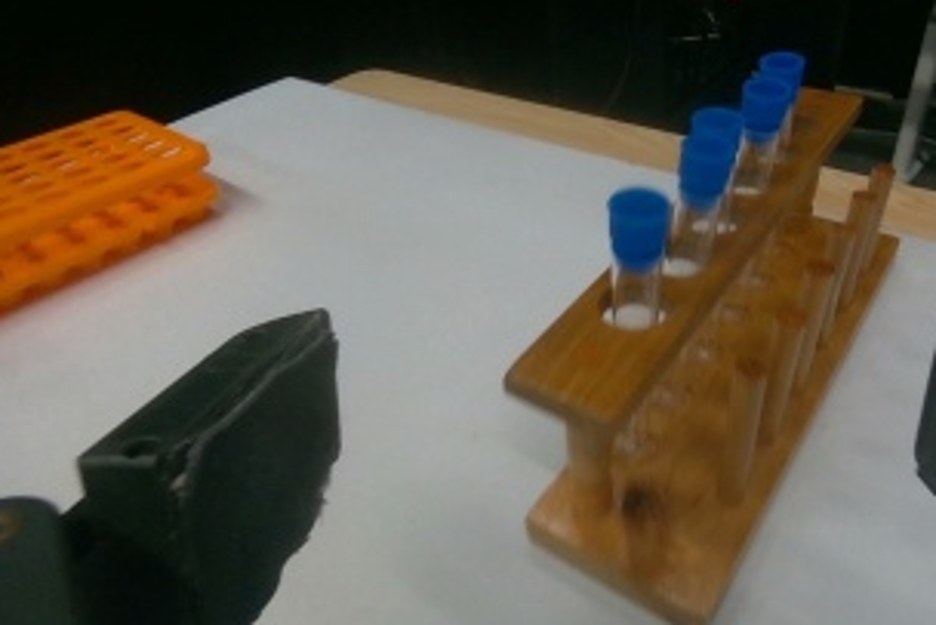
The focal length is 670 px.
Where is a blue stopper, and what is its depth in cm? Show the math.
Pixel: (706, 155)
Opposite edges: (701, 208), (710, 135)
Size in pixels = sqrt((710 - 701)^2 + (208 - 135)^2) = 74 px
Real size ≈ 2.2 cm
Depth = focal length * real size / size in pixels = 670 * 2.2 / 74 = 19.9 cm
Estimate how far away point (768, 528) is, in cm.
23.6
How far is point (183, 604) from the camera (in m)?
0.063
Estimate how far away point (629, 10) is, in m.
1.531
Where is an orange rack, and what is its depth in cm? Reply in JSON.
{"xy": [35, 210], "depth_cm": 36.6}
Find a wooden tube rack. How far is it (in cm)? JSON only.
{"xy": [685, 398], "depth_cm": 26.8}
